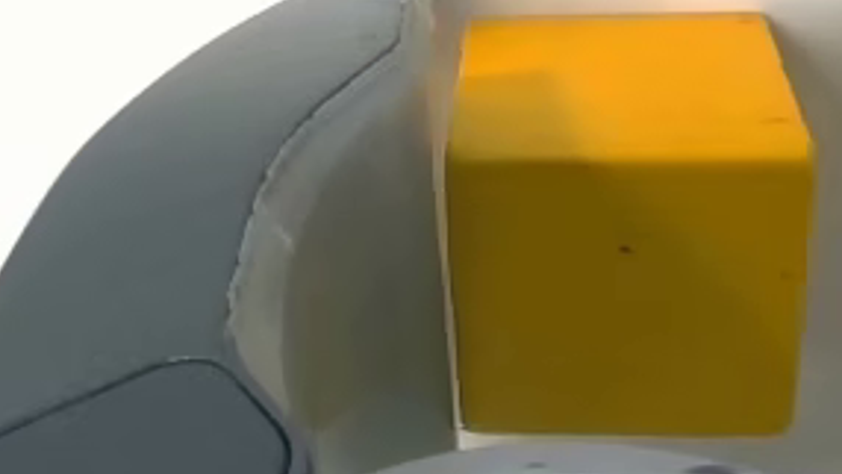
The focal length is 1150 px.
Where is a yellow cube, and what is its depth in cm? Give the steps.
Location: (628, 231)
Endpoints: (448, 225), (811, 225)
Span in the image = 811 − 448 = 363 px
Actual span ≈ 3.8 cm
Depth = focal length × actual span / span in the image = 1150 × 3.8 / 363 = 12.0 cm
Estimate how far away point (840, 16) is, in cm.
15.6
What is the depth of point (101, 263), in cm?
8.4
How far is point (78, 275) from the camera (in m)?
0.083
